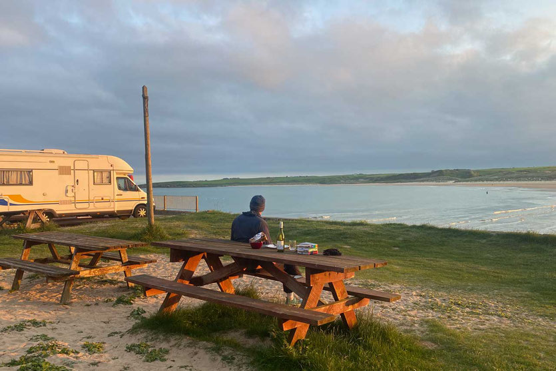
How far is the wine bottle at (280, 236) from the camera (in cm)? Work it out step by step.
Opposite edges: (281, 220), (280, 252)
Actual size ≈ 33.1 cm
Size in the image = sqrt((281 - 280)^2 + (252 - 220)^2) = 32 px
Focal length ≈ 420 px
Distance from the camera = focal length * actual size / size in the image = 420 * 33.1 / 32 = 434.4 cm
